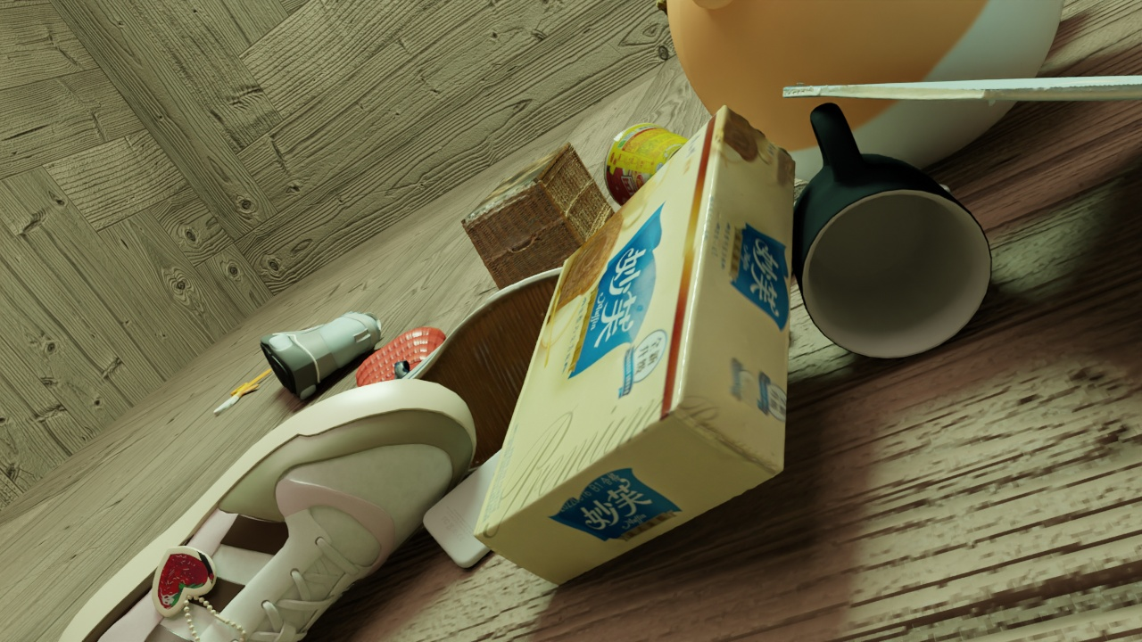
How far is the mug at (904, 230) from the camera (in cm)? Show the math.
Edges: (836, 104), (836, 345)
Real size parallel to the image plane ≈ 12.3 cm
Size in the image = 345 - 104 = 241 px
Focal length ≈ 820 px
Distance = focal length * real size / size in the image = 820 * 12.3 / 241 = 41.9 cm
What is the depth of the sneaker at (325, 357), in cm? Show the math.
Edges: (264, 356), (381, 324)
Real size parallel to the image plane ≈ 17.9 cm
Size in the image = sqrt((381 - 264)^2 + (356 - 324)^2) = 121 px
Distance = focal length * real size / size in the image = 820 * 17.9 / 121 = 121.3 cm
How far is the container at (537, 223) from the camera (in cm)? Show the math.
Edges: (480, 258), (596, 183)
Real size parallel to the image plane ≈ 16.2 cm
Size in the image = sqrt((596 - 480)^2 + (258 - 183)^2) = 138 px
Distance = focal length * real size / size in the image = 820 * 16.2 / 138 = 96.3 cm
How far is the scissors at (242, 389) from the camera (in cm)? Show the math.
Edges: (213, 411), (272, 371)
Real size parallel to the image plane ≈ 12.8 cm
Size in the image = sqrt((272 - 213)^2 + (411 - 371)^2) = 71 px
Distance = focal length * real size / size in the image = 820 * 12.8 / 71 = 147.8 cm
